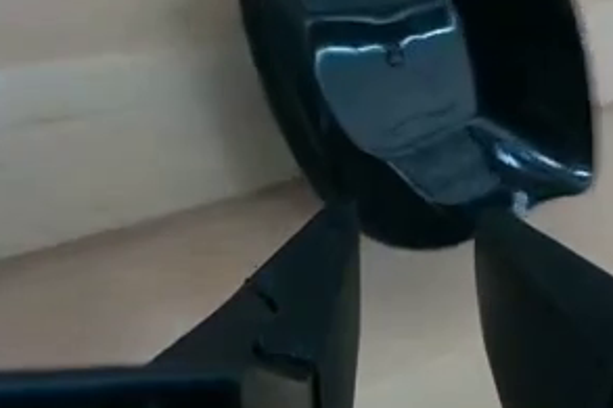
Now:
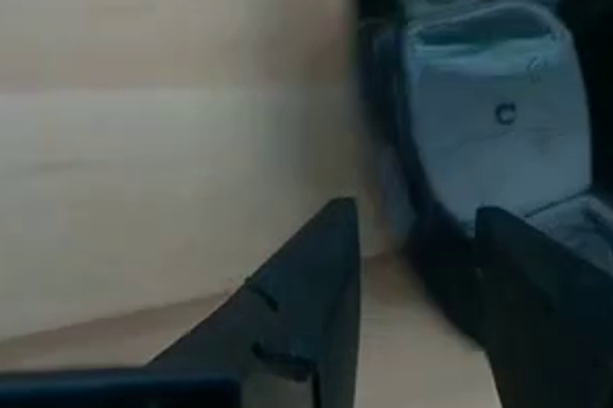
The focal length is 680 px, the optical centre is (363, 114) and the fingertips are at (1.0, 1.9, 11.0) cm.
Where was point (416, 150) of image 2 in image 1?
[320, 93]
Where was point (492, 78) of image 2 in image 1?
[378, 27]
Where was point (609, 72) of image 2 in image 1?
[481, 6]
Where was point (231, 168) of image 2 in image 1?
[175, 112]
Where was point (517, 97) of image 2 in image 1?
[403, 42]
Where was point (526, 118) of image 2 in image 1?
[412, 60]
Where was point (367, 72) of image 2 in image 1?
[254, 32]
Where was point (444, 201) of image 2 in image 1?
[351, 135]
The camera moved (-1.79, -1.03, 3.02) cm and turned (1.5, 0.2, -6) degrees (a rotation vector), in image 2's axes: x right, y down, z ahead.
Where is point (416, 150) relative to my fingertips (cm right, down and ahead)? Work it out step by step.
In image 1: (320, 93)
Lens distortion: small
Corrected for the turn = (320, 93) rotated by (-1.5, -0.2, 6) degrees = (319, 106)
Parallax in x = 319 - 416 = -97 px
Pixels from centre = 319 - 363 = -44 px
Depth = (focal length × move right - pixels from centre × move ahead) / parallax = (680 × (-1.79) - (-44) × 3.02) / (-97) = (-1217.2 - (-132.88)) / (-97) = -1084.32 / (-97) = 11.2 cm
Right of the camera = (x - centre x) × depth / focal length = (416 - 363) × 11.2 / 680 = 0.9 cm
Down from the camera = (y - centre y) × depth / focal length = (150 - 114) × 11.2 / 680 = 0.6 cm
From the fingertips = (right, down, depth) - fingertips = (0.9, 0.6, 11.2) - (1.0, 1.9, 11.0) = (-0.1, -1.3, 0.2) cm
Between the fingers? maybe
